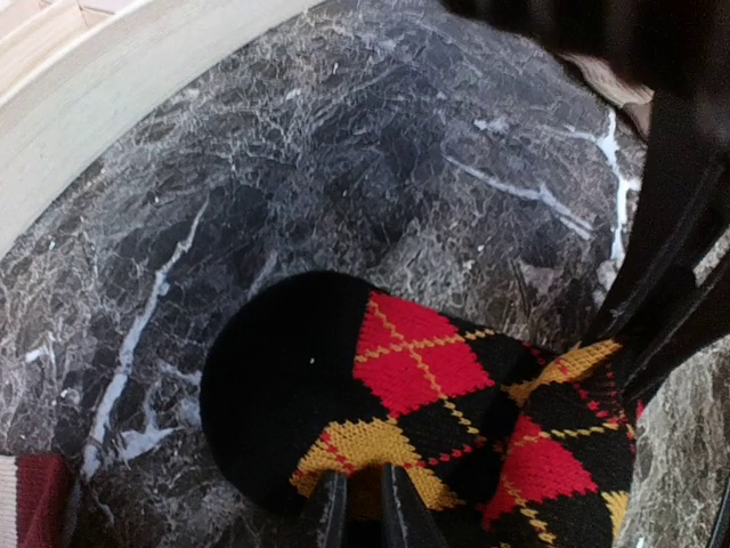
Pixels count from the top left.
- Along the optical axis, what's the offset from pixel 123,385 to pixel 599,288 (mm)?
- 25 millimetres
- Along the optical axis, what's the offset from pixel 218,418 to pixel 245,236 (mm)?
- 36 millimetres
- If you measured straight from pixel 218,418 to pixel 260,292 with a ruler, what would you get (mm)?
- 40 millimetres
